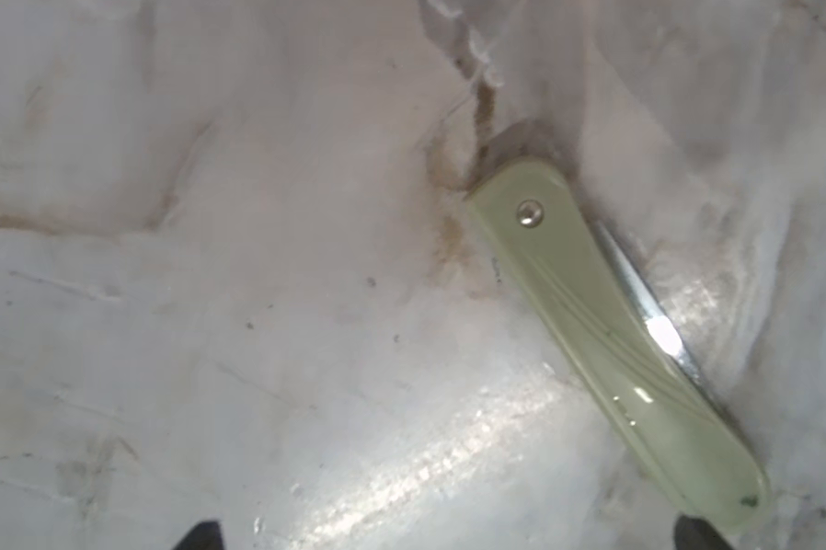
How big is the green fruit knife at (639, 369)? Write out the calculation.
Real size ~ 9.7 cm
Endpoints: (499, 169), (746, 522)
Size in pixels = sqrt((746 - 499)**2 + (522 - 169)**2) = 431 px
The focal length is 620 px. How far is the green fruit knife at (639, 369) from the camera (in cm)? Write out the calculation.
Depth = focal length * real size / size in pixels = 620 * 9.7 / 431 = 14.0 cm
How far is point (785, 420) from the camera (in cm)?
15.0
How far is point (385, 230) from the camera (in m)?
0.15
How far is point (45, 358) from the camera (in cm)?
16.7
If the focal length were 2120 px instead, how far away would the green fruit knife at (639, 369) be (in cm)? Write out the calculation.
Depth = focal length * real size / size in pixels = 2120 * 9.7 / 431 = 47.7 cm
